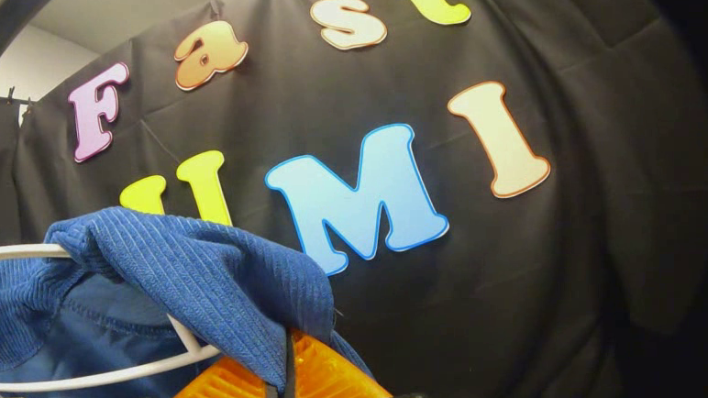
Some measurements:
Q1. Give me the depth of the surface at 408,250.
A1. 24.2 inches

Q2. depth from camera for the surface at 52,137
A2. 22.5 inches

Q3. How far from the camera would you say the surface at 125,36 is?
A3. 59.4 inches

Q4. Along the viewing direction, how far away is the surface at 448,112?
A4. 25.4 inches

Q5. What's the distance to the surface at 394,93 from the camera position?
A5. 25.5 inches

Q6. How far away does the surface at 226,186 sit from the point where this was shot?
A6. 24.3 inches

